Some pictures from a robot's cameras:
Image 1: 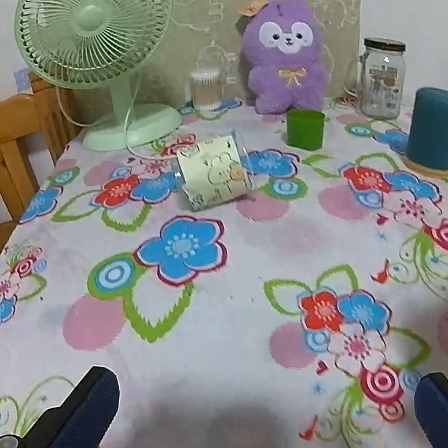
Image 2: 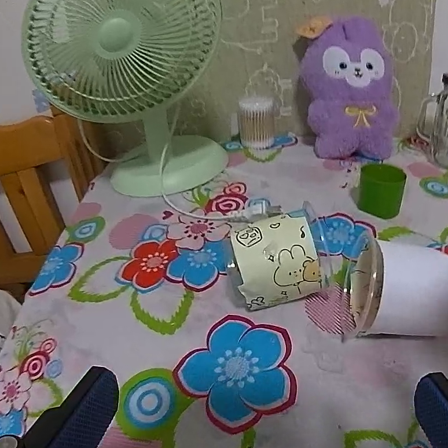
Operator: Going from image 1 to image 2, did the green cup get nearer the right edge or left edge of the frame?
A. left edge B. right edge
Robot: B
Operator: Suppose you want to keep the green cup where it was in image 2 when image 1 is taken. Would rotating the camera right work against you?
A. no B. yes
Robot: B
